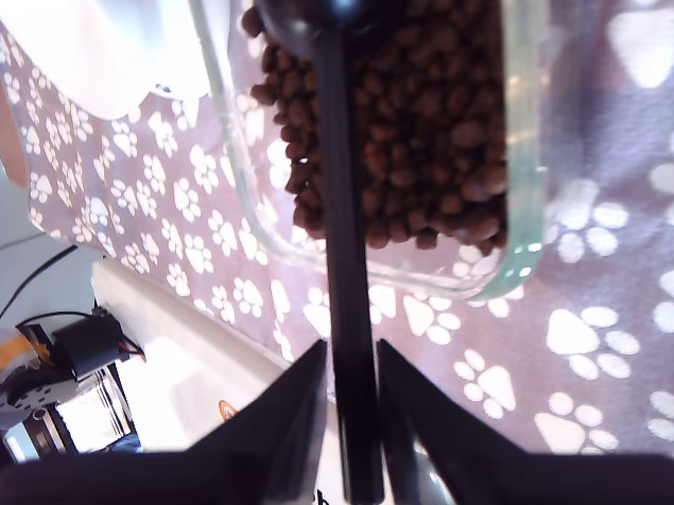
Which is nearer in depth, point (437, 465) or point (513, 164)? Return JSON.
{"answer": "point (437, 465)"}
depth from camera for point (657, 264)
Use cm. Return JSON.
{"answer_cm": 15.2}
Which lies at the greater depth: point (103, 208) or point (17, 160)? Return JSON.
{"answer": "point (17, 160)"}
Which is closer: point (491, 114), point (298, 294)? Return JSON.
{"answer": "point (491, 114)"}
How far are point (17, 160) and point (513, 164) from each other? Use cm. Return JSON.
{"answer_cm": 73.3}
